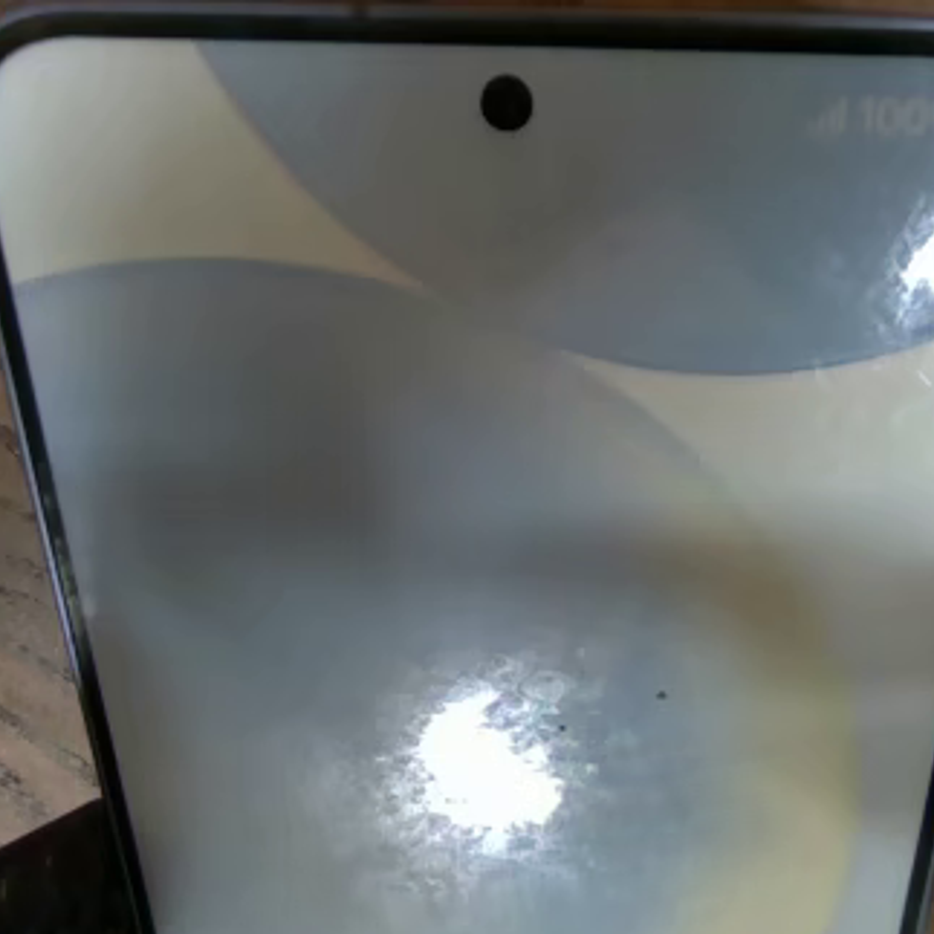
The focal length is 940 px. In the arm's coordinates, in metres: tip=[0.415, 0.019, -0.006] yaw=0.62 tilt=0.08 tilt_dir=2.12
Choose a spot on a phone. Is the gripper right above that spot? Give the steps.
Phone: pixel (521, 313)
Where the gripper would land: (601, 853)
Offset right in the image ≈ -0.006 m
Offset up in the image ≈ 0.055 m
Image right, in the arm's axes = (cos(yaw), sin(yaw)) = (cos(0.62), sin(0.62)) = (0.814, 0.581)
Image up, in the arm's axes = (-sin(yaw), cos(yaw)) = (-0.581, 0.814)
Move = offset right × image right + offset up × image up = -0.006 × (0.814, 0.581) + 0.055 × (-0.581, 0.814) = (-0.037, 0.041) m
Target = tip + move = (0.415, 0.019) + (-0.037, 0.041) = (0.378, 0.060) m
Distance to move = √((-0.037)² + 0.041²) = 0.055 m
Lined up (within 0.02 m)? 0.055 ≥ 0.02, so no
